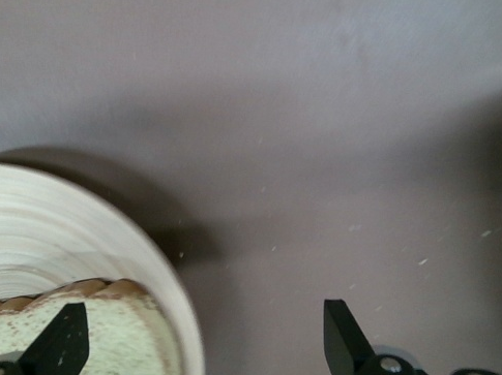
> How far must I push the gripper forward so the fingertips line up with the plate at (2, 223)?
The approach depth from the fingertips to the plate at (2, 223) is about 0.122 m.
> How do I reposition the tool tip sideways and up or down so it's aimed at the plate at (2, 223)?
Lining up the fingers on the plate at (2, 223) means moving them 0.152 m left and 0.002 m up.
